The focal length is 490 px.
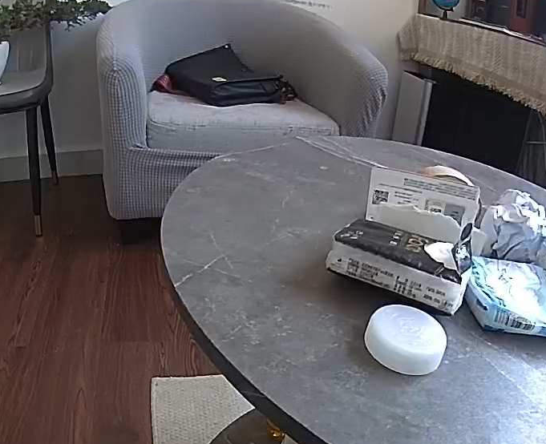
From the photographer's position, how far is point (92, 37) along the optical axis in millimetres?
1529

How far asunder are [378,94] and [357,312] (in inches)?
41.10

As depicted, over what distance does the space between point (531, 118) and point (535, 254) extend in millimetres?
1699

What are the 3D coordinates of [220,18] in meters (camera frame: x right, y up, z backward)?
(-0.142, 0.683, -1.532)

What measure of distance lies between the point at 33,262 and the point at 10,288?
127 millimetres

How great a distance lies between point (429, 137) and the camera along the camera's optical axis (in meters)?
1.682

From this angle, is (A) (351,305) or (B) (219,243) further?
(B) (219,243)

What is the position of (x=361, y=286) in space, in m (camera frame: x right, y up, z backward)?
(0.050, -0.035, -0.274)

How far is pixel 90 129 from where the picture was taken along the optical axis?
1680mm

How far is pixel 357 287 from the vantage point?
0.271 metres

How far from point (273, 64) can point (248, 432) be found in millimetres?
1157

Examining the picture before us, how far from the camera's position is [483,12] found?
1.699 m

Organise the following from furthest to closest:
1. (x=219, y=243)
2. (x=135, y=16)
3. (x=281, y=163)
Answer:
(x=135, y=16) → (x=281, y=163) → (x=219, y=243)

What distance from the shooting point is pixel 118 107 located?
1.068 metres

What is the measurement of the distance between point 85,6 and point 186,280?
4.553 ft

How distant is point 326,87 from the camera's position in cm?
131.5

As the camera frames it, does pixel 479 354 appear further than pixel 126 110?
No

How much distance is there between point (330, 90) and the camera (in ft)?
4.239

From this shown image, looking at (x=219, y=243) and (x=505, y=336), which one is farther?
(x=219, y=243)

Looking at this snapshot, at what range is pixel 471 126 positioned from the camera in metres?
1.686

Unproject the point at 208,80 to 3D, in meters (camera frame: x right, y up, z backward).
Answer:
(-0.164, 0.402, -1.342)

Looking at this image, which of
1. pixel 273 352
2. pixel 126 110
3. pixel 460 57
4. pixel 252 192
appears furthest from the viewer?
pixel 460 57

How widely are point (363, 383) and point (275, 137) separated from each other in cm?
104.5
